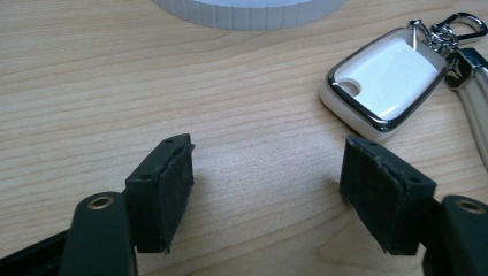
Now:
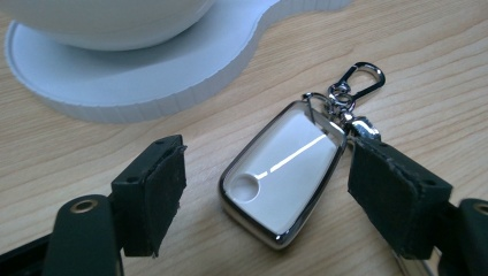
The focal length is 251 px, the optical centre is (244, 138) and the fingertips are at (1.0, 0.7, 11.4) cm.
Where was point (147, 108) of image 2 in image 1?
[257, 16]
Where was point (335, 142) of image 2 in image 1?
[437, 67]
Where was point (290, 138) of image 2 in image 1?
[390, 59]
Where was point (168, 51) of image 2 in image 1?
out of view
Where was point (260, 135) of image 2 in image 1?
[362, 50]
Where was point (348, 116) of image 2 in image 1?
[451, 48]
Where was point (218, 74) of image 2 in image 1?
out of view
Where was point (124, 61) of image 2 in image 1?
out of view
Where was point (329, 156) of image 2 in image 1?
[430, 77]
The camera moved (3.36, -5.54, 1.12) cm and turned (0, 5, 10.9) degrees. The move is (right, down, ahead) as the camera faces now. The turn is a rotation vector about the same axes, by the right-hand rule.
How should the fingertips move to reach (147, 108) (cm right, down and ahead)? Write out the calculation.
Same point in image 1: (257, 16)
Lens distortion: small
With the camera's turn undone = (257, 16) rotated by (0, -5, -10.9) degrees = (212, 17)
Disparity in y = 17 - 108 = -91 px
Pixels from centre = 17 - 138 = -121 px
Depth = (focal length * move down - pixels from centre * move ahead) / disparity = (251 * (-5.54) - (-121) * 1.12) / (-91) = (-1390.54 - (-135.52)) / (-91) = -1255.02 / (-91) = 13.8 cm
Right of the camera = (x - centre x) * depth / focal length = (147 - 244) * 13.8 / 251 = -5.3 cm
Down from the camera = (y - centre y) * depth / focal length = (108 - 138) * 13.8 / 251 = -1.6 cm
From the fingertips = (right, down, depth) - fingertips = (-5.3, -1.6, 13.8) - (1.0, 0.7, 11.4) = (-6.3, -2.3, 2.4) cm
Between the fingers? no
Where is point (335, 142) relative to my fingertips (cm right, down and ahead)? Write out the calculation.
Same point in image 1: (437, 67)
Lens distortion: small
With the camera's turn undone = (437, 67) rotated by (0, -5, -10.9) degrees = (389, 40)
Disparity in y = 40 - 142 = -102 px
Pixels from centre = 40 - 138 = -98 px
Depth = (focal length * move down - pixels from centre * move ahead) / disparity = (251 * (-5.54) - (-98) * 1.12) / (-102) = (-1390.54 - (-109.76)) / (-102) = -1280.78 / (-102) = 12.6 cm
Right of the camera = (x - centre x) * depth / focal length = (335 - 244) * 12.6 / 251 = 4.6 cm
Down from the camera = (y - centre y) * depth / focal length = (142 - 138) * 12.6 / 251 = 0.2 cm
From the fingertips = (right, down, depth) - fingertips = (4.6, 0.2, 12.6) - (1.0, 0.7, 11.4) = (3.6, -0.5, 1.2) cm
Between the fingers? maybe
